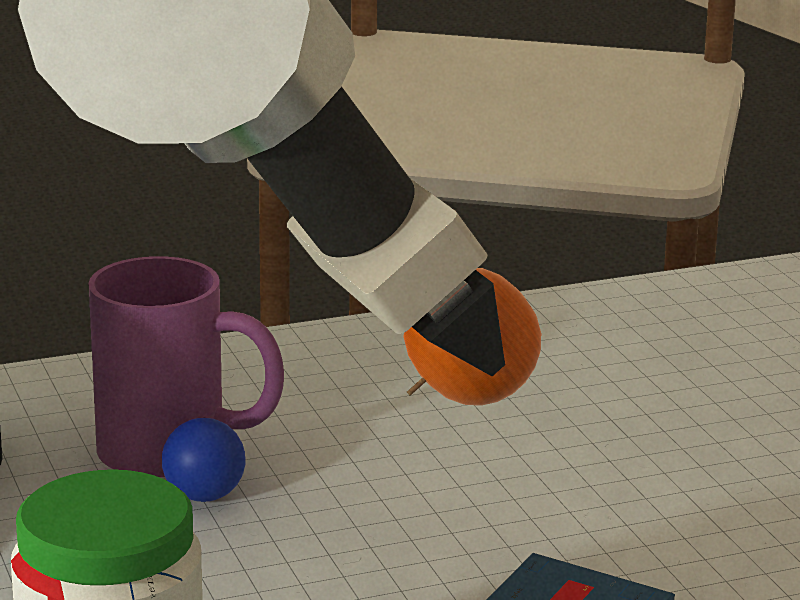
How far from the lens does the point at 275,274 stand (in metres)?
2.06

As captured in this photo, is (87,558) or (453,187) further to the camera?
(453,187)

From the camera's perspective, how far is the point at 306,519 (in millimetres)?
1112

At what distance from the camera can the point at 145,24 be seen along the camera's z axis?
0.83m

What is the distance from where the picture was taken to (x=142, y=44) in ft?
2.72

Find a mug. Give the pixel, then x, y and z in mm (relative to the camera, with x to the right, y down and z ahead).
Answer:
(164,357), at (-121, 29, 1123)

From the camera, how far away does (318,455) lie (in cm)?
117.5

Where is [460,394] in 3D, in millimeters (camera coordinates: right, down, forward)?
(27, 43, 992)

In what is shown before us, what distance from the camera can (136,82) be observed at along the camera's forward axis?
83.6 centimetres

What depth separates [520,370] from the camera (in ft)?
3.25

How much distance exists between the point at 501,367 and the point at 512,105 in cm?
120.1

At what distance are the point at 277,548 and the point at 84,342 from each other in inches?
65.75

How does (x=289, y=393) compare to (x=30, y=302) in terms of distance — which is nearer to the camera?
(x=289, y=393)

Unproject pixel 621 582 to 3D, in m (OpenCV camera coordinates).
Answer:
(0.101, 0.129, 1.006)

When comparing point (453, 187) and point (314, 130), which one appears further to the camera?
point (453, 187)

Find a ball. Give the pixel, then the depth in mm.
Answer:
(203, 459), 1102 mm

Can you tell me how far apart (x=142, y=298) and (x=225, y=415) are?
7.9 cm

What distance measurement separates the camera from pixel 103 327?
112.6cm

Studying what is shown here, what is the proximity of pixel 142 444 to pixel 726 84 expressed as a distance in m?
1.21
